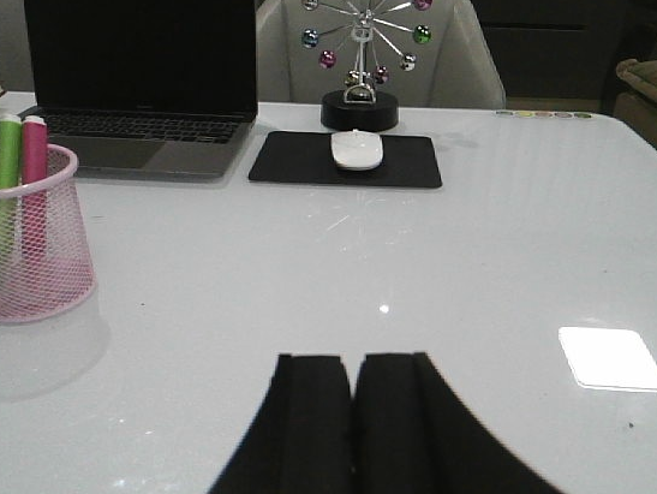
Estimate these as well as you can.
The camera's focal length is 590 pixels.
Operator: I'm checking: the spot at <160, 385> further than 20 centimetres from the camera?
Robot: Yep
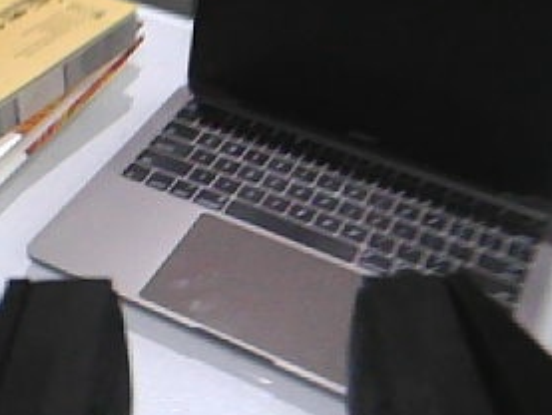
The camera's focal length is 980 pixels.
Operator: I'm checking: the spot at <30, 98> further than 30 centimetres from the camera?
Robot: Yep
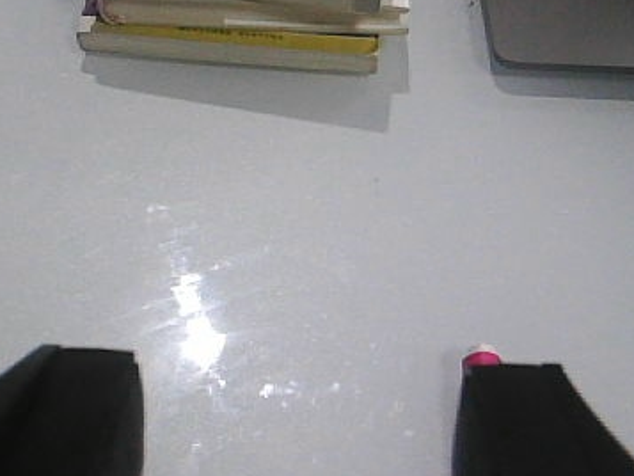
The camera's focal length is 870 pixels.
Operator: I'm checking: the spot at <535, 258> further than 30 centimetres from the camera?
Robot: Yep
